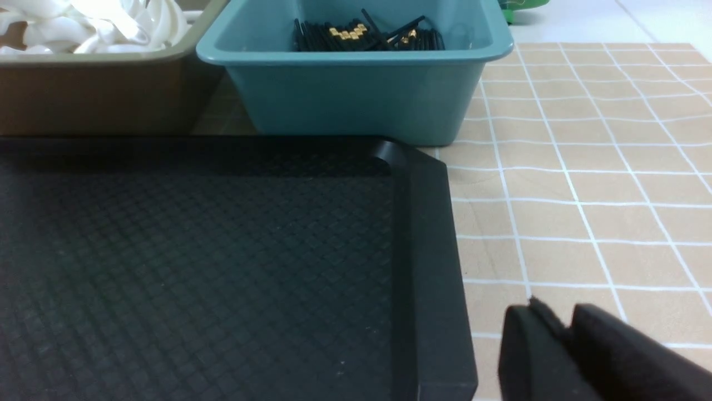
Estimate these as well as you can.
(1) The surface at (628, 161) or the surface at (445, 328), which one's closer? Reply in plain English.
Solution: Going with the surface at (445, 328).
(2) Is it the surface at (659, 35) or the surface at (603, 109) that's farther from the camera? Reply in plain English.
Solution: The surface at (659, 35).
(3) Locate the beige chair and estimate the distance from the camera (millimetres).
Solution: The camera can't see the beige chair from here.
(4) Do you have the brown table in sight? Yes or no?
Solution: Yes
